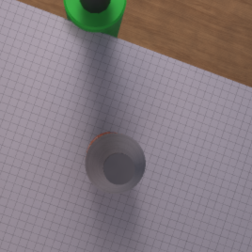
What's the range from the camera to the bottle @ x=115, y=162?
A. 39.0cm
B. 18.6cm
A
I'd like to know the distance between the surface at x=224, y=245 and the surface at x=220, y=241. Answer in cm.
0.8cm.
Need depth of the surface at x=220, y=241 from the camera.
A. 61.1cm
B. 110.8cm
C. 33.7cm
A
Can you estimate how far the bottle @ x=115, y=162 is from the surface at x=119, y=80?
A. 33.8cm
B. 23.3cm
B
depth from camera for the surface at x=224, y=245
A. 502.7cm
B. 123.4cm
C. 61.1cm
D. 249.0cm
C
